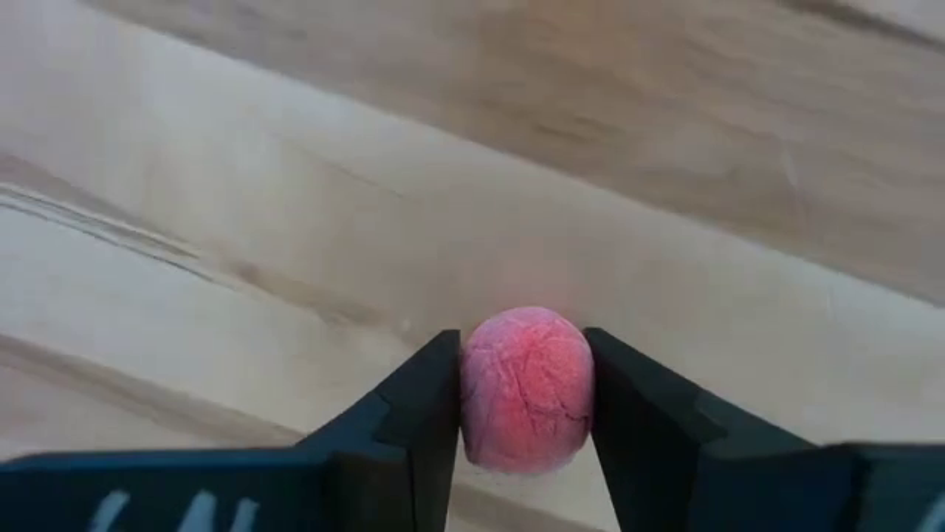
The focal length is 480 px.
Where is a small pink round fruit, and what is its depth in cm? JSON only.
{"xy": [527, 387], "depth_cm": 8.9}
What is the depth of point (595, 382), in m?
0.093
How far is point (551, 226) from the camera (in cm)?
10.5
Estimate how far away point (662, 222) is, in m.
0.102
